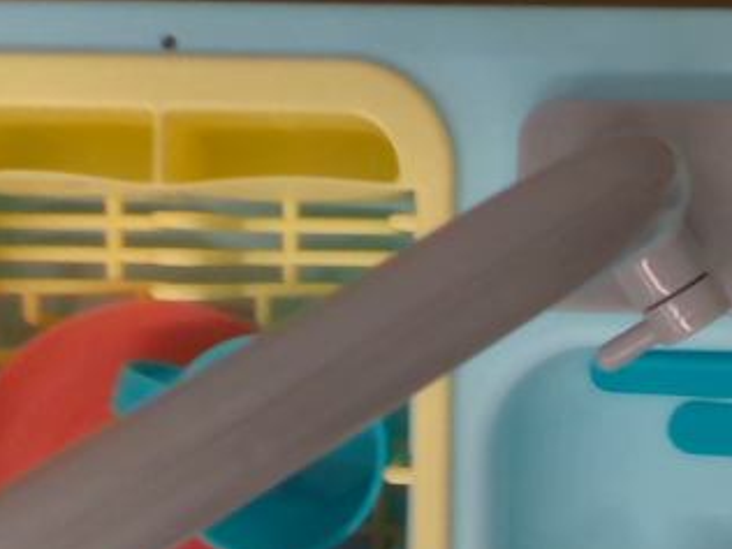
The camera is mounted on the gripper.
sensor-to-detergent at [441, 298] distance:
not in the image
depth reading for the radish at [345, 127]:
not in this picture
pixel [40, 151] observed depth:
38.3 cm
sink position in the image:
[568, 531]
